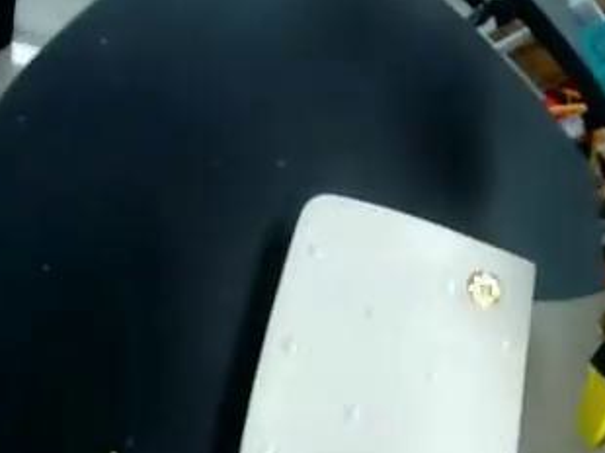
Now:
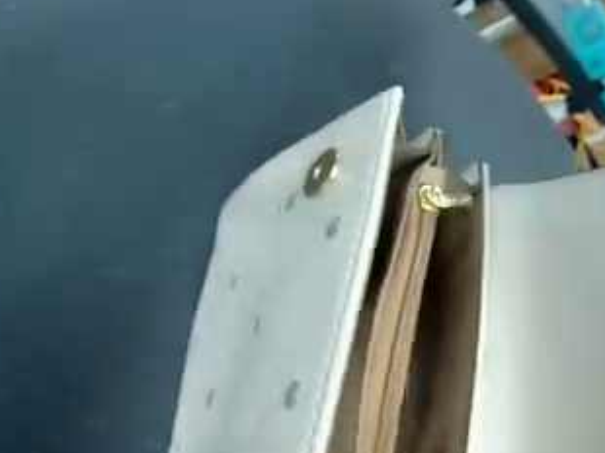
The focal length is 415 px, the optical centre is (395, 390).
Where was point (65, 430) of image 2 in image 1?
[216, 452]
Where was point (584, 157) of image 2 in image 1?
[596, 164]
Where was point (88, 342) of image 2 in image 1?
[234, 377]
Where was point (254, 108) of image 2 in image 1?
[347, 164]
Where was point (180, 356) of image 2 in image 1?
hidden
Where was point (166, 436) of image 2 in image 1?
out of view
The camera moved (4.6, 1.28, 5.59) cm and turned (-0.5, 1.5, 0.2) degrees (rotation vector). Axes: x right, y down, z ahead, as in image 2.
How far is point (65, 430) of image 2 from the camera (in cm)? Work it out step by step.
Match in image 1: (216, 452)
Lens distortion: too large to triangulate
Depth by eye ≈ 13.5 cm
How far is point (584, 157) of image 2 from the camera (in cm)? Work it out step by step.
Match in image 1: (596, 164)
Lens distortion: too large to triangulate
Depth by eye ≈ 272.8 cm
